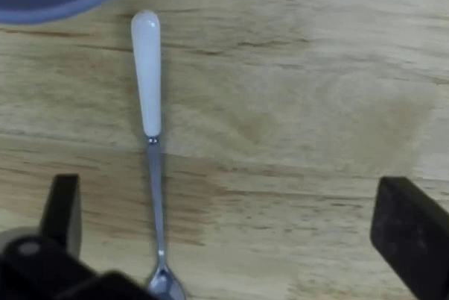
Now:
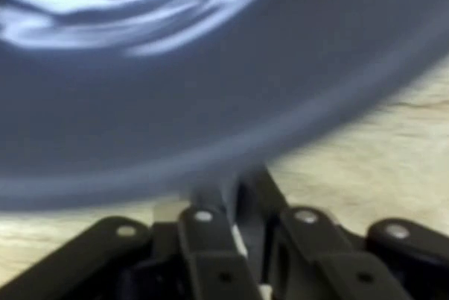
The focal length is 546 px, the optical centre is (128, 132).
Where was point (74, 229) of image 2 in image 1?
[41, 126]
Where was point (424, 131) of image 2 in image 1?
[261, 61]
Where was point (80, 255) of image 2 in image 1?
on the gripper
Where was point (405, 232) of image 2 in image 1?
on the gripper
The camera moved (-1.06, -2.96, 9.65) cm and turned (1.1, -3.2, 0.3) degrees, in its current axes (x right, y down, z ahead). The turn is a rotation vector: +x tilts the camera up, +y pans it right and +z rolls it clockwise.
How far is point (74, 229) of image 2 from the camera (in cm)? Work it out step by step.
Same point in image 1: (41, 126)
Lens distortion: small
With the camera's turn undone = (41, 126) rotated by (-1.1, 3.2, -0.3) degrees = (72, 137)
Parallax in y = 137 - 229 = -92 px
Pixels from centre = 137 - 132 = 5 px
Depth = (focal length * move down - pixels from centre * move ahead) / parallax = (546 * (-2.96) - 5 * 9.65) / (-92) = (-1616.16 - 48.25) / (-92) = -1664.41 / (-92) = 18.1 cm
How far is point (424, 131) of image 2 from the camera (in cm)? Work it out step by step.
Same point in image 1: (261, 61)
Lens distortion: small
With the camera's turn undone = (261, 61) rotated by (-1.1, 3.2, -0.3) degrees = (293, 70)
Parallax in x = 293 - 424 = -131 px
Pixels from centre = 293 - 128 = 165 px
Depth = (focal length * move right - pixels from centre * move ahead) / parallax = (546 * (-1.06) - 165 * 9.65) / (-131) = (-578.76 - 1592.25) / (-131) = -2171.01 / (-131) = 16.6 cm
